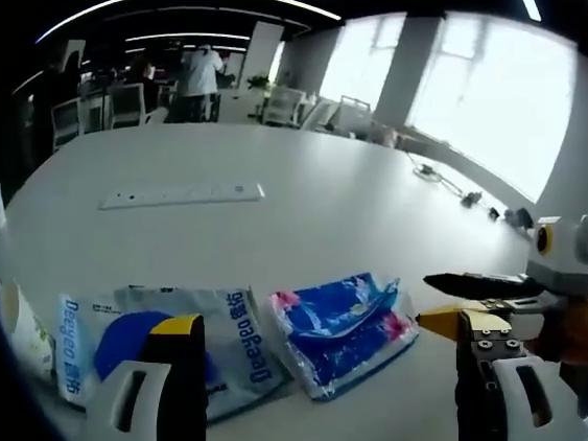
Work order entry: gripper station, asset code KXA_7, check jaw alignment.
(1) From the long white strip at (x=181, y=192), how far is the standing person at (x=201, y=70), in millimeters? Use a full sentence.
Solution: Going straight from the long white strip at (x=181, y=192) to the standing person at (x=201, y=70) covers 2398mm.
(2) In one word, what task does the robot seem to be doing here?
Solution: Grasping
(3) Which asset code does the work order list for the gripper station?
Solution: KXA_7
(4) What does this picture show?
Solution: A wide-angle view of a big white table in an office, with a blue floral packet and a pale packet near two gripper arms, a white strip farther back, and people and chairs in the background.
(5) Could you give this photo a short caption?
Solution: Robot grippers reach toward soft plastic packets on a white table in an office.
